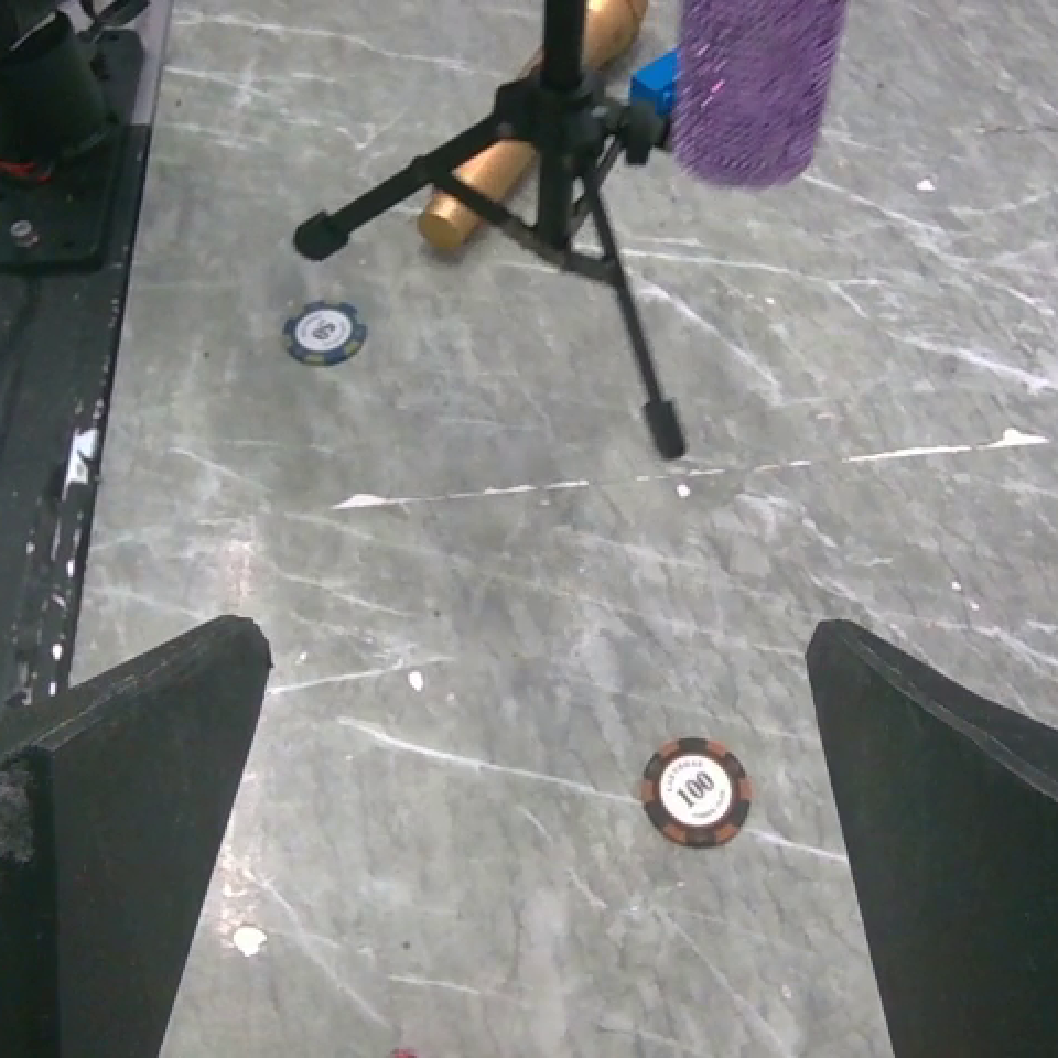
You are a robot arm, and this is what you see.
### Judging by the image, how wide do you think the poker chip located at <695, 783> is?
4.0 cm

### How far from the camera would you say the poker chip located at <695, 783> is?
Around 35.3 cm.

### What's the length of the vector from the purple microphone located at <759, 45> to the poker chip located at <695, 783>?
~24.6 cm

